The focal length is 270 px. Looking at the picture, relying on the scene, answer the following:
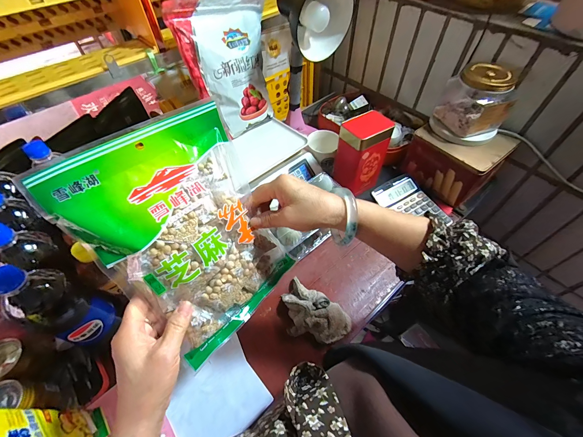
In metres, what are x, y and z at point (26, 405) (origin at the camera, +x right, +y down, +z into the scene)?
(-0.355, 0.250, 0.356)

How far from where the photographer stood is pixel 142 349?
24.3cm

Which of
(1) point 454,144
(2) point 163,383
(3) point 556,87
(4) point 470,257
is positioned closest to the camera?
(2) point 163,383

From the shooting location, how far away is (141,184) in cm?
25.3

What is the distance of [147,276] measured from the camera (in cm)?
25.8

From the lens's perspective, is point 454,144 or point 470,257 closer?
point 470,257

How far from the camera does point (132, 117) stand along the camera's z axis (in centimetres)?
72.0

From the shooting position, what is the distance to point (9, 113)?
1.553 ft

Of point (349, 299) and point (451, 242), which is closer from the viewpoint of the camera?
point (451, 242)

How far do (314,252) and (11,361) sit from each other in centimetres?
51.0

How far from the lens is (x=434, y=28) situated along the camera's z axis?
56.6 cm

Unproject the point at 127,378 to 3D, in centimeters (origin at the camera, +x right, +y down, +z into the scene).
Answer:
(-14.1, 13.8, 22.9)

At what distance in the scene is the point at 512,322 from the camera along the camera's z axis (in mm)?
213

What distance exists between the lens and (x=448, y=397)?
16.9 centimetres

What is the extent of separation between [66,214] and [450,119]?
2.096 feet

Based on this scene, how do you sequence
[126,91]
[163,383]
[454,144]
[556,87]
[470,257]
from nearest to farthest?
[163,383] < [470,257] < [556,87] < [454,144] < [126,91]

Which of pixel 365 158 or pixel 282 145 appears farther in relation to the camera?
pixel 282 145

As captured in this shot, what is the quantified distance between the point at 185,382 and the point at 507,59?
80.1 centimetres

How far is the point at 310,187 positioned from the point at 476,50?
51.1 centimetres

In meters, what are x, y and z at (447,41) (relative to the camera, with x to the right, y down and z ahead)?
(0.338, -0.384, 0.576)

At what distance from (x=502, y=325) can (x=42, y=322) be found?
498 mm

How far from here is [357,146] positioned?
0.528 meters

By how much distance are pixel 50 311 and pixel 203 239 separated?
9.30 inches
